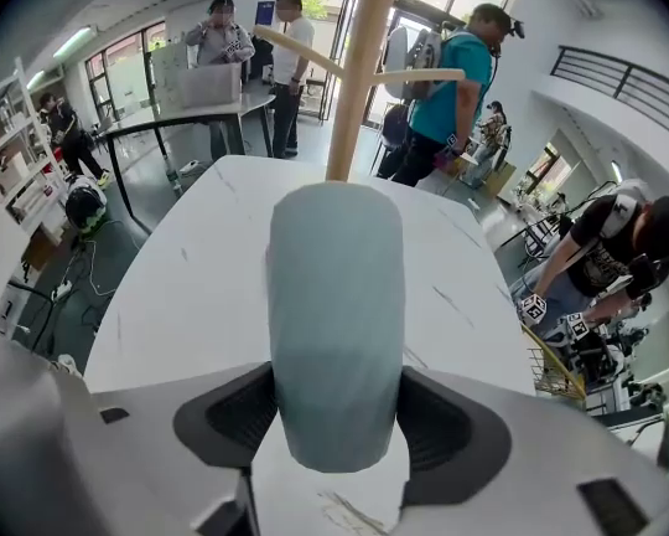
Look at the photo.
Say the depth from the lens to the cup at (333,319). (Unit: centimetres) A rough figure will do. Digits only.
6
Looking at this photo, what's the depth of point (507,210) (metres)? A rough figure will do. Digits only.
3.00
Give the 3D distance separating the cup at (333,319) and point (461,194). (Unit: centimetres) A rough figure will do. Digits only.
351
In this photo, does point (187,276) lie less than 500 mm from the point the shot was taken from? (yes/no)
Yes.
